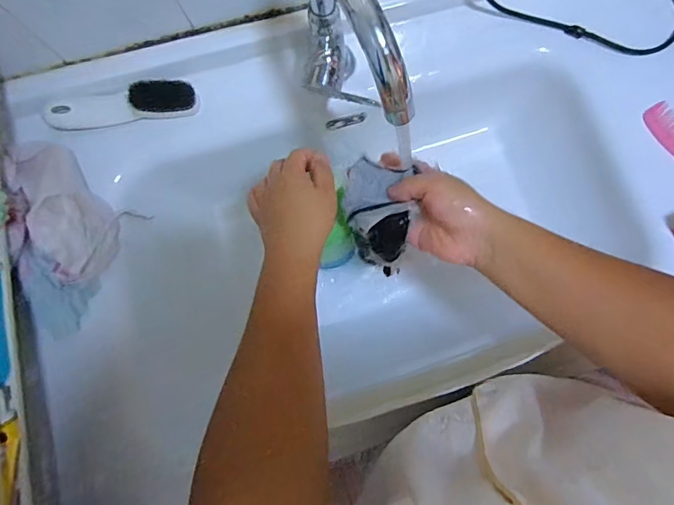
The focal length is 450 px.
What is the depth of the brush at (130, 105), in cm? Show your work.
Opposite edges: (44, 117), (197, 93)
Actual size parallel to the image plane ≈ 18.1 cm
Size in pixels = √((197 - 44)² + (117 - 93)²) = 155 px
Distance from the camera = focal length × actual size / size in pixels = 450 × 18.1 / 155 = 52.5 cm
